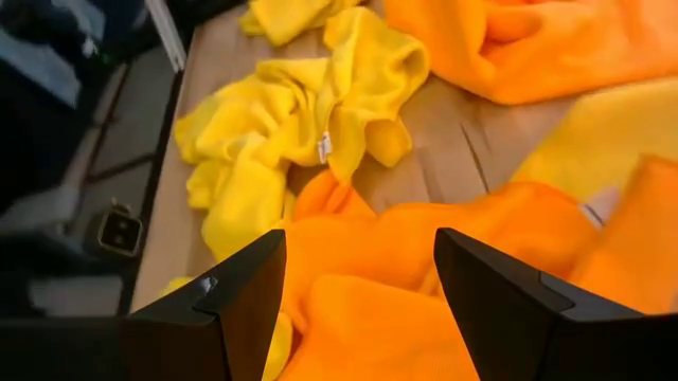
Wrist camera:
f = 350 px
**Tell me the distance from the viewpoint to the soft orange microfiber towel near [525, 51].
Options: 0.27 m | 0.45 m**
0.27 m

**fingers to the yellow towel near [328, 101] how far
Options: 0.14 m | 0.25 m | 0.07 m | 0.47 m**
0.25 m

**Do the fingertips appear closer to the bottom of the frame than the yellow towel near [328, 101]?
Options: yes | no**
yes

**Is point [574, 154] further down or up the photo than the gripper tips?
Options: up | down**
up

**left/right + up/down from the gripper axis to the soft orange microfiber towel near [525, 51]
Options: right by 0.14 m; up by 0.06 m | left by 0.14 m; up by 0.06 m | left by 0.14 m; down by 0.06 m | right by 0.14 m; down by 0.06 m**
right by 0.14 m; up by 0.06 m

